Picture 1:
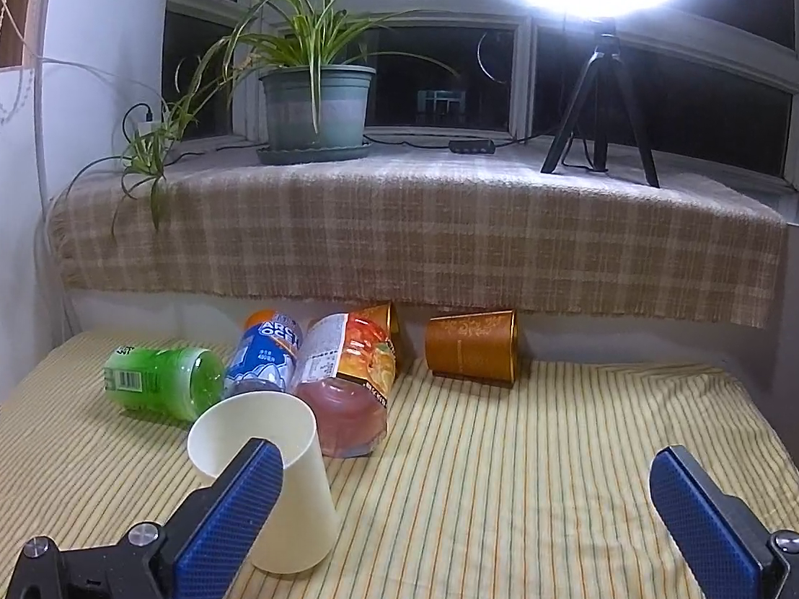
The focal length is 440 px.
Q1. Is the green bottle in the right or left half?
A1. left

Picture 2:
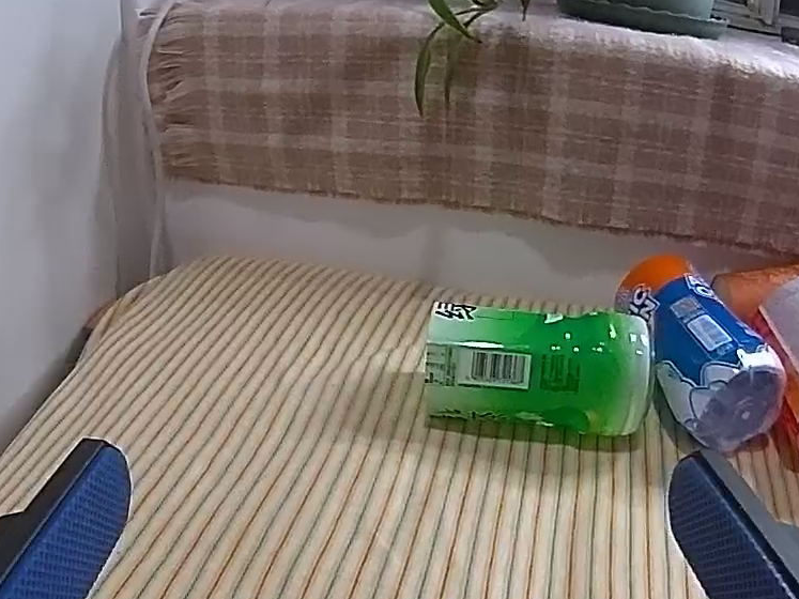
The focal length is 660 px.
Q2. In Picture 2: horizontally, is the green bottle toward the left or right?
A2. right

